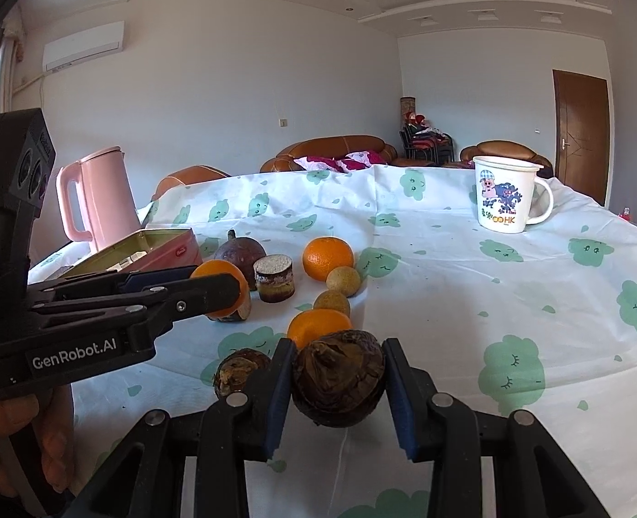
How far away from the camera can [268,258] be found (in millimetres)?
250

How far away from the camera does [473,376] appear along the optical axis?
133 mm

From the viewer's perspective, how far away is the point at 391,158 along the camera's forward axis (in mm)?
3564

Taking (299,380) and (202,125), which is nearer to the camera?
(299,380)

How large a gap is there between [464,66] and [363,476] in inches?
193.58

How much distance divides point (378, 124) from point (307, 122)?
1388mm

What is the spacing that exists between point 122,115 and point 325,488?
2.813 metres

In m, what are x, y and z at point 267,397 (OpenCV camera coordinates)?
(-0.016, 0.041, 0.076)

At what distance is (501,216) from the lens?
31.5 centimetres

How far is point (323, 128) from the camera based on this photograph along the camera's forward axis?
330.0 centimetres

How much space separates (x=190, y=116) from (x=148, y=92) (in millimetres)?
520

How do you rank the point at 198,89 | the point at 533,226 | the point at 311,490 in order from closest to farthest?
the point at 311,490
the point at 533,226
the point at 198,89

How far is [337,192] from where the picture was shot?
48.1cm

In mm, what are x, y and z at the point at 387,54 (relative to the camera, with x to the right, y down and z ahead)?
(1077, -3460, 3696)

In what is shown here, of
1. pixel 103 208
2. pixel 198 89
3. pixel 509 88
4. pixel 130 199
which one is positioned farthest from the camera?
pixel 509 88

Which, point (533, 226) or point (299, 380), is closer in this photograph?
point (299, 380)

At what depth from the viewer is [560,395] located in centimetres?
9.9

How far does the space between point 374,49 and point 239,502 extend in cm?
492.1

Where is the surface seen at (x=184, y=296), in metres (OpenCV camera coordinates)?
(-0.062, 0.017, 0.119)

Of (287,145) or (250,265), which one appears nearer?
(250,265)

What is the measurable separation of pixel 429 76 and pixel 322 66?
1.964 metres

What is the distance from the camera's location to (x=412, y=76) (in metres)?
3.884

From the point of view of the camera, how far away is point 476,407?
0.113 m
